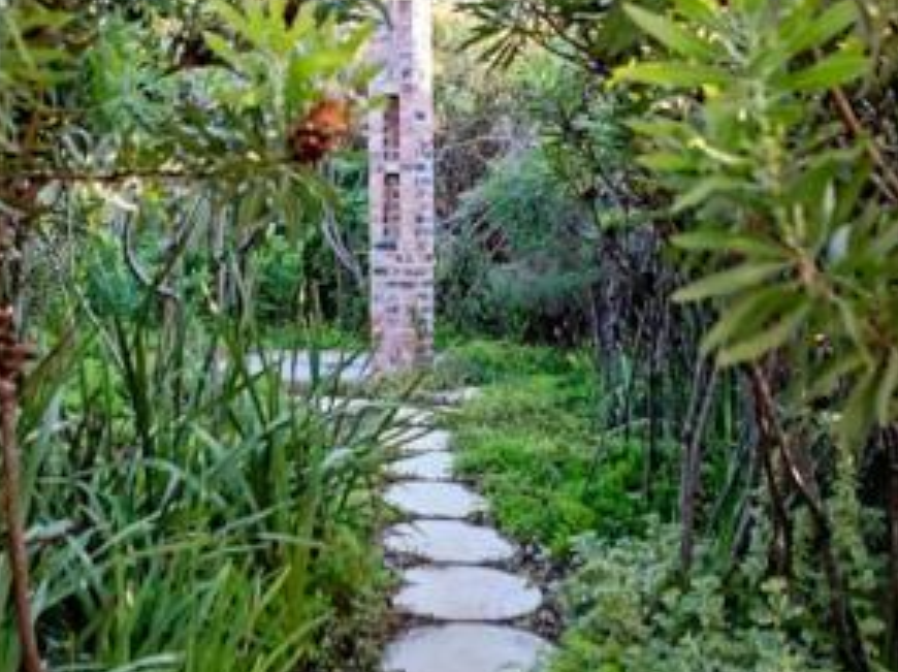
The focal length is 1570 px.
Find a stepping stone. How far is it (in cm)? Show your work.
Location: (466, 661)
Edges: (385, 661), (546, 661)
Size in pixels = 546 - 385 = 161 px
Physical size ~ 44.2 cm
Distance = focal length * physical size / size in pixels = 1570 * 44.2 / 161 = 431.0 cm
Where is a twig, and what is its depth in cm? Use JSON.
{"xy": [7, 447], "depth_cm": 275.7}
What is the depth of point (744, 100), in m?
2.285
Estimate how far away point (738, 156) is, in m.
2.300
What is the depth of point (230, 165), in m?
2.688
